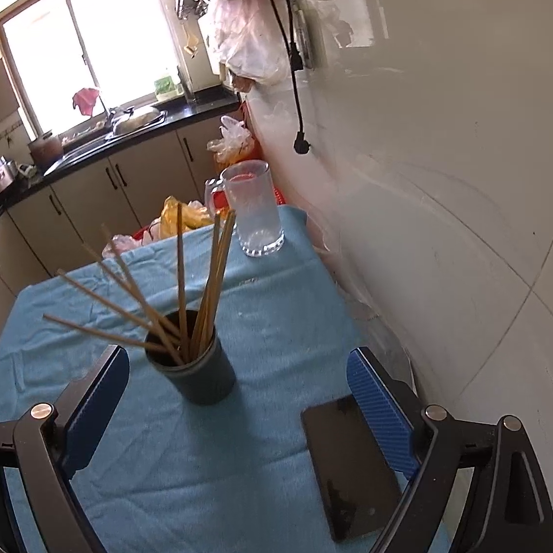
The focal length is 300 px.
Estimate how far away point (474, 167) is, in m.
0.211
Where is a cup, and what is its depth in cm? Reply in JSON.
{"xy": [246, 181], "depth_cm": 44.2}
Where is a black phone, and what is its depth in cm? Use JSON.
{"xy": [358, 485], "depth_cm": 22.1}
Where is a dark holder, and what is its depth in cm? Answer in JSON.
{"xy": [206, 381], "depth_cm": 30.7}
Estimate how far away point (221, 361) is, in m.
0.316
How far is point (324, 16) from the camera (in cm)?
32.8
